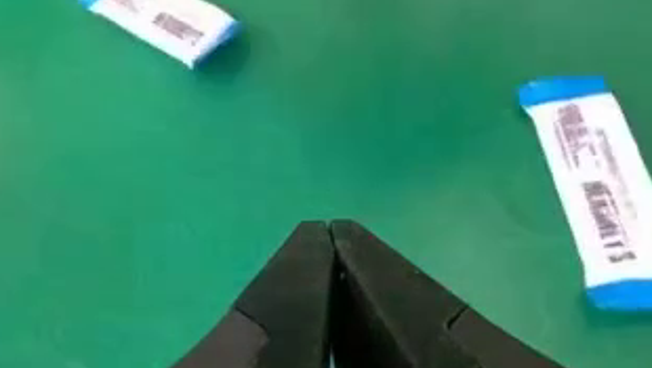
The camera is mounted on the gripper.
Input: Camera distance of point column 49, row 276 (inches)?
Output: 10.6
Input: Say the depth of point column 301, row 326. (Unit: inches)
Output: 2.8
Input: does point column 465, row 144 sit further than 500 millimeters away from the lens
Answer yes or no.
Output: No.
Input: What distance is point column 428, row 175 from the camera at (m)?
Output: 0.267
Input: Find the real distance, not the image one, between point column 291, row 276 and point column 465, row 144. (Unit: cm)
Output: 19.8
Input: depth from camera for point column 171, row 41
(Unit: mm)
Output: 306
